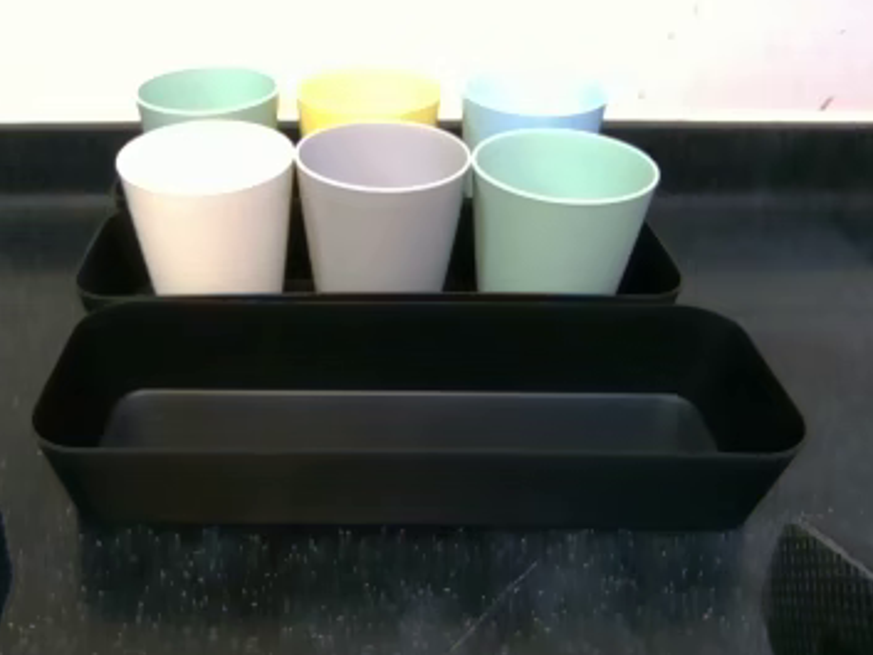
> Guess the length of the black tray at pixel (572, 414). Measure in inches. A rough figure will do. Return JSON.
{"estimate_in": 11}
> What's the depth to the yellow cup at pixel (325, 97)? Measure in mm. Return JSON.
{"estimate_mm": 464}
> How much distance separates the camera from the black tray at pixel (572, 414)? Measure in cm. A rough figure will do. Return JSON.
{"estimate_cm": 34}
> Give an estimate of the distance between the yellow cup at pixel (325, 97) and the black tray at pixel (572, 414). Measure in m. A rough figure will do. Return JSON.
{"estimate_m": 0.23}
